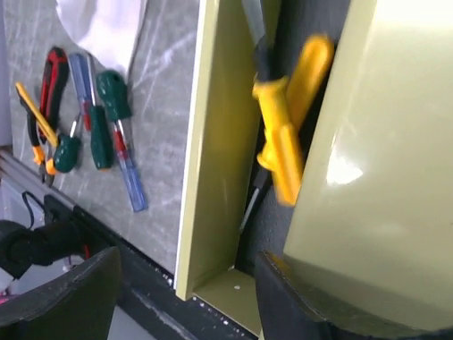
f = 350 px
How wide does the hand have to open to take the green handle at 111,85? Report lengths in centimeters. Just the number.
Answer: 3.1
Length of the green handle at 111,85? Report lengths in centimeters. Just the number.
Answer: 5.7
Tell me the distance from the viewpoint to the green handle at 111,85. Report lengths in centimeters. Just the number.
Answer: 41.7
